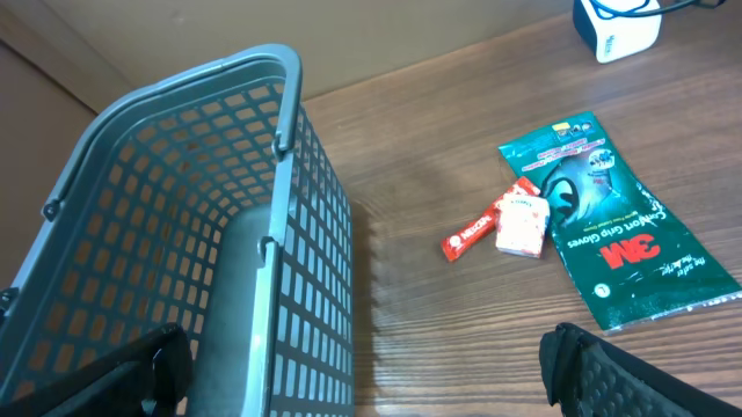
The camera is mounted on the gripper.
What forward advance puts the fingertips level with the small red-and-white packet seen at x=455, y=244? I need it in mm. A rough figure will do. Roughly 371 millimetres.
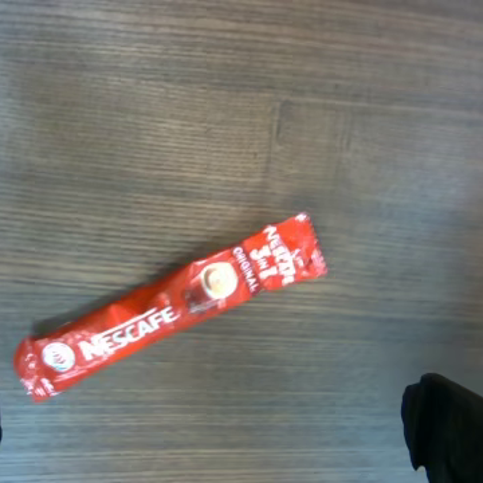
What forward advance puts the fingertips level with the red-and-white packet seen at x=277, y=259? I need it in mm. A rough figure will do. Roughly 111 millimetres.
